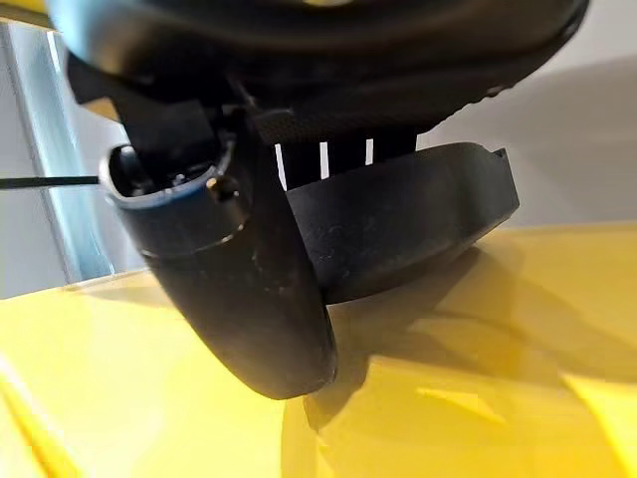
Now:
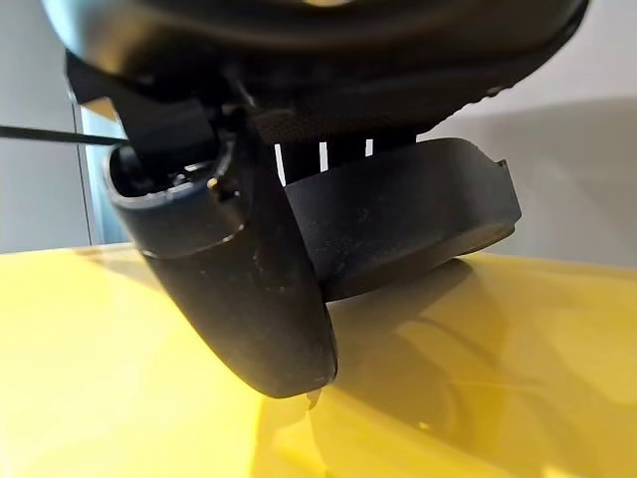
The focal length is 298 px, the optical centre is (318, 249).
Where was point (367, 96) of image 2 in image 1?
on the gripper
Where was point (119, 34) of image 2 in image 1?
on the gripper
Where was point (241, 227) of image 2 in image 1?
on the gripper
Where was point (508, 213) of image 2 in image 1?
on the gripper
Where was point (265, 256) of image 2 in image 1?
on the gripper
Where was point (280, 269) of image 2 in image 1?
on the gripper
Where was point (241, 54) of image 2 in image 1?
on the gripper
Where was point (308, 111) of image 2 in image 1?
on the gripper
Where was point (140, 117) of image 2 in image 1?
on the gripper
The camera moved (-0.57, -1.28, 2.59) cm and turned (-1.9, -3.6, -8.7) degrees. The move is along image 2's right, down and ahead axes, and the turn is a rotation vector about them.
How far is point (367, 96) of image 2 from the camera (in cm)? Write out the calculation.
In image 1: it moves with the camera, so can't triangulate
Estimated depth ~ 5.7 cm
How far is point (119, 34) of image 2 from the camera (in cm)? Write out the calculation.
In image 1: it moves with the camera, so can't triangulate
Estimated depth ~ 4.2 cm
